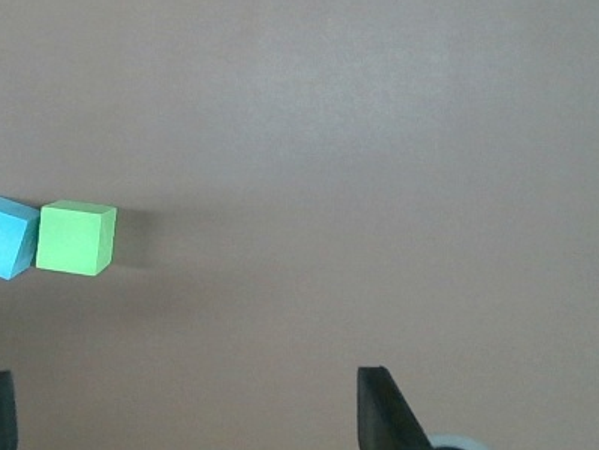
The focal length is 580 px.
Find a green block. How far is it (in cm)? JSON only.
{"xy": [74, 238], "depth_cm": 55.6}
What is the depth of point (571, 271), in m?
0.605
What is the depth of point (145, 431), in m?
0.625
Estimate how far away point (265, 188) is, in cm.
61.0
